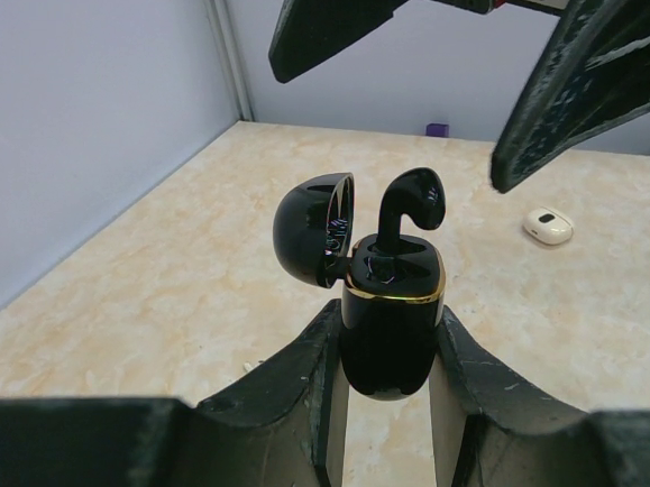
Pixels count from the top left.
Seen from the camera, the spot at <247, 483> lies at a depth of 5.4 cm.
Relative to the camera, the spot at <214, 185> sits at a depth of 71.7 cm.
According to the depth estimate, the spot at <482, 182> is 63.1 cm from the camera.
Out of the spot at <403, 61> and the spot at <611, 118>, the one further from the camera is the spot at <403, 61>.
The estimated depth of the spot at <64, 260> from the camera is 61.9 cm.
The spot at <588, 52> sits 11.0 cm from the camera.
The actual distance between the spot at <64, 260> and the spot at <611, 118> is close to 62.7 cm.
